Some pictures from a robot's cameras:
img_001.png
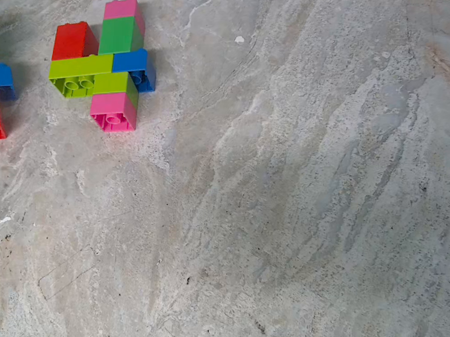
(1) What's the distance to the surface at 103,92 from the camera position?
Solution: 27 centimeters
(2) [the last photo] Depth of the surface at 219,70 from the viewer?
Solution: 31 centimeters
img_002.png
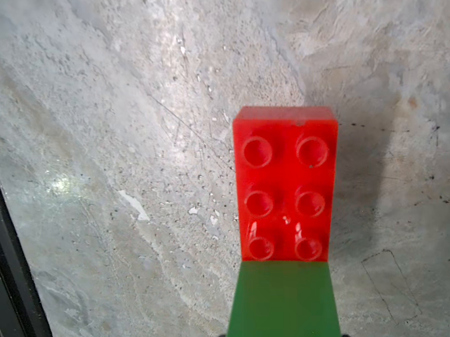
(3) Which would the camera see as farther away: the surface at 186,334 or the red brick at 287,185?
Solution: the surface at 186,334
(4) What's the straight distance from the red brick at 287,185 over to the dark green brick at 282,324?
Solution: 4 centimeters
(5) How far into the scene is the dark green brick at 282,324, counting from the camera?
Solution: 8 centimeters
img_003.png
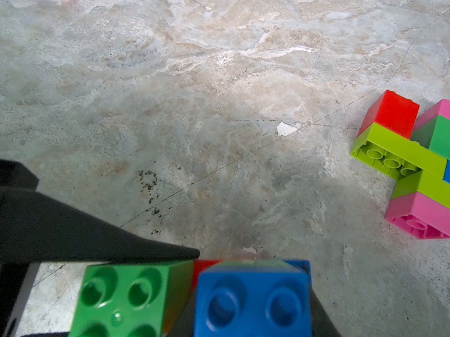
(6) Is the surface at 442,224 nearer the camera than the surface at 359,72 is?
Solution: yes
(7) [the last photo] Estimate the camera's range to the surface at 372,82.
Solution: 22 centimeters
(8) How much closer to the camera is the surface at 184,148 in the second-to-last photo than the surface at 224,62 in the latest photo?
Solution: 7 centimeters
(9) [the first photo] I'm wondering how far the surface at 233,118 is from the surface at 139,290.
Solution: 16 centimeters
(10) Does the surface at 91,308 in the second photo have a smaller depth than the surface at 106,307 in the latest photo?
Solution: no
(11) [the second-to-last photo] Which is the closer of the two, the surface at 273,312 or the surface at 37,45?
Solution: the surface at 273,312
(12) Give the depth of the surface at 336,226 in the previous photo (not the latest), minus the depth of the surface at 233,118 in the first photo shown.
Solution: -13 centimeters
